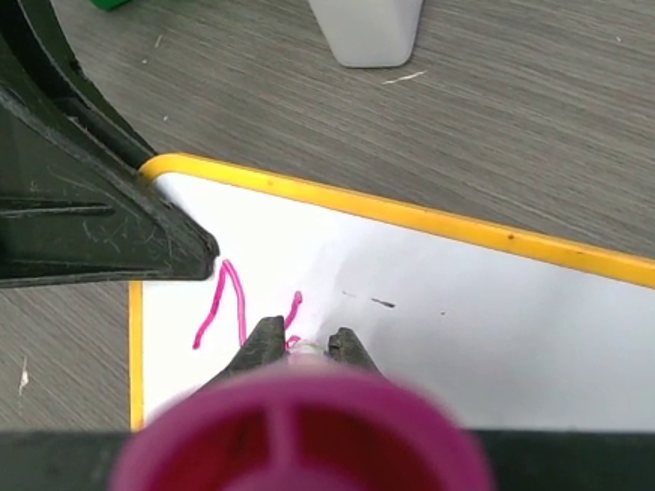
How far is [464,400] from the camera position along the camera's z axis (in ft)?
0.532

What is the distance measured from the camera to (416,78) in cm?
34.1

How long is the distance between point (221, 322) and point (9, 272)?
7.0cm

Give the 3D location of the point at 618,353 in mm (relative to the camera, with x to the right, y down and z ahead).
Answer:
(68, 26, 138)

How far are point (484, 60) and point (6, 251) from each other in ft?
0.854

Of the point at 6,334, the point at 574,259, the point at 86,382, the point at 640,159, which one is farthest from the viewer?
the point at 6,334

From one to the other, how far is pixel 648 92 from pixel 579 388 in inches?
8.32

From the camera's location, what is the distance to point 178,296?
0.659 feet

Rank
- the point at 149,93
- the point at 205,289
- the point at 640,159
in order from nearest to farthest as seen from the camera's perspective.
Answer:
1. the point at 205,289
2. the point at 640,159
3. the point at 149,93

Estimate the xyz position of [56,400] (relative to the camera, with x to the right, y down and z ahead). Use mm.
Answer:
(-162, 92, 343)

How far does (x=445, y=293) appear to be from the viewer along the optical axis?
15.6cm

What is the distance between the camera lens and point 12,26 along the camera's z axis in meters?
0.191

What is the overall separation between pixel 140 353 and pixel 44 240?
0.055 meters

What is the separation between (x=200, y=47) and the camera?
40.3 centimetres

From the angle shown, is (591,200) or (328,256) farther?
(591,200)

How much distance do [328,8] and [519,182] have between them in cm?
13.3

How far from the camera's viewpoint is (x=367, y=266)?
0.542 ft

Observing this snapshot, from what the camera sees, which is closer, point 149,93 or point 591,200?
point 591,200

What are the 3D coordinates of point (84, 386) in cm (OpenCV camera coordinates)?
(-14.3, 8.3, 34.0)

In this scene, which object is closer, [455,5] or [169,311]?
[169,311]

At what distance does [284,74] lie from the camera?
0.372 m

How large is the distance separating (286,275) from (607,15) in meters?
0.248

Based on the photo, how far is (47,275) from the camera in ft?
0.613
